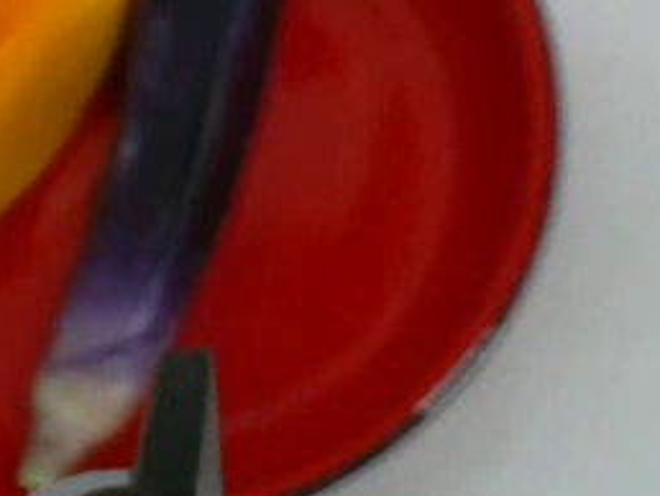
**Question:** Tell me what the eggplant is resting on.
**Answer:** a red plate

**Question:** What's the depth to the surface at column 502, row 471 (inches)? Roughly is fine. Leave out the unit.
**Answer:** 16

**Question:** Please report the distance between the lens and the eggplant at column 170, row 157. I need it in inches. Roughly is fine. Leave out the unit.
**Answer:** 17

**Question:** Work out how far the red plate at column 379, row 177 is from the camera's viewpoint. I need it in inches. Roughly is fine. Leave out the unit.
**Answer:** 18

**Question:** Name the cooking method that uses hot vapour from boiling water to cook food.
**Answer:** steaming

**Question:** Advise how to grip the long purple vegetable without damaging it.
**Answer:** Close the gripper gently around its middle so the skin doesn't bruise.

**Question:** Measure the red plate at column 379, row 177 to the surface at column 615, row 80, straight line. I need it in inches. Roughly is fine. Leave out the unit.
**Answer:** 3

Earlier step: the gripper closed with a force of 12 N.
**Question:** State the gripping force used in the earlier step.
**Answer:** The gripper closed with a force of 12 N.

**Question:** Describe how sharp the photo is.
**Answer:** blurry and soft

